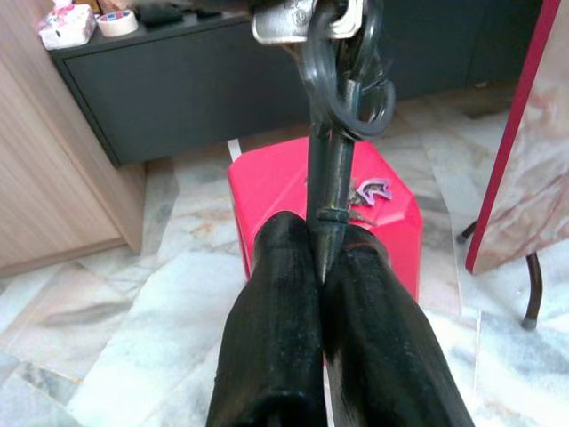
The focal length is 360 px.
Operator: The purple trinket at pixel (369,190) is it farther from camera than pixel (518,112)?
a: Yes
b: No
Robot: a
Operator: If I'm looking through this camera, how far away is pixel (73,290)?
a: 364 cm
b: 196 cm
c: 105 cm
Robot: c
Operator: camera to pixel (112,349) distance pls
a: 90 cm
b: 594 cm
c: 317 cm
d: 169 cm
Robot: a
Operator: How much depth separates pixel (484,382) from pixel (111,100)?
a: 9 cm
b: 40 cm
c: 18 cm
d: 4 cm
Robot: c
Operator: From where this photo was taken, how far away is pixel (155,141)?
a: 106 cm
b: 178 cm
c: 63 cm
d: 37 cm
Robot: a
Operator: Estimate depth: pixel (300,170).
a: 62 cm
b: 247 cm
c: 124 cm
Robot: a
